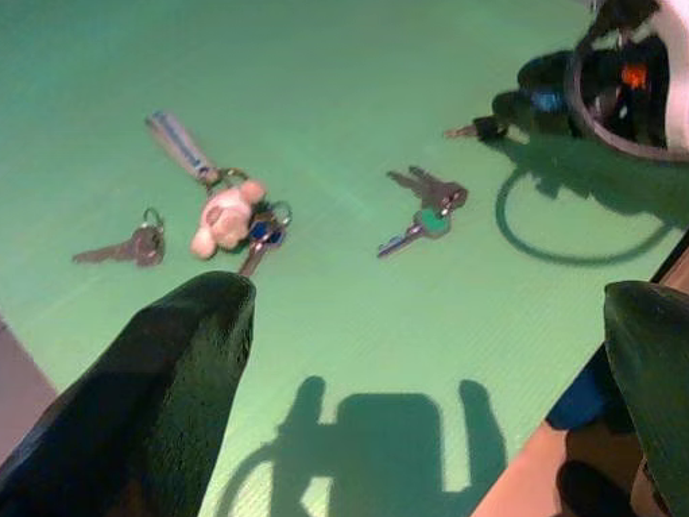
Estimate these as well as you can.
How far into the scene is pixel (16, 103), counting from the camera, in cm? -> 40.9 cm
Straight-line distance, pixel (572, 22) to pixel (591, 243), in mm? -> 215 mm
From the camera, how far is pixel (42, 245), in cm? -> 33.8 cm
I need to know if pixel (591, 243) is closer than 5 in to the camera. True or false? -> False
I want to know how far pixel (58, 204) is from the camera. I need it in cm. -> 35.4 cm
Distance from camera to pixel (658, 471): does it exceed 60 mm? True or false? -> True
